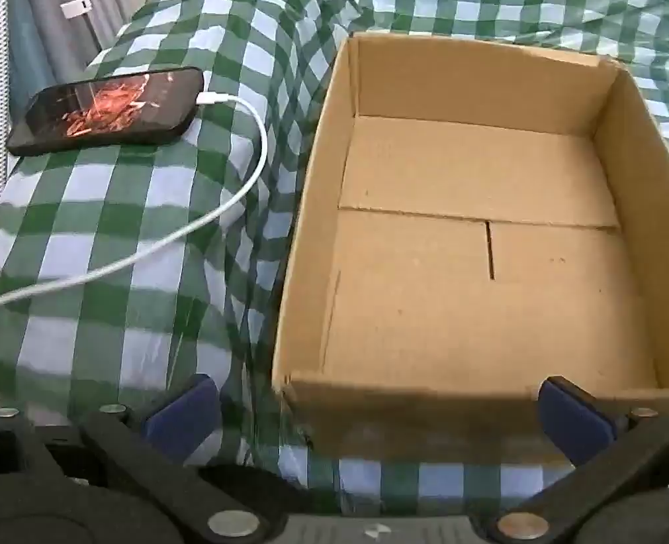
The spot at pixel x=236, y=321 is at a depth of 36 centimeters.
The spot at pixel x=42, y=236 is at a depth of 28 centimeters.
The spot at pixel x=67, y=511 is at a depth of 6 centimeters.
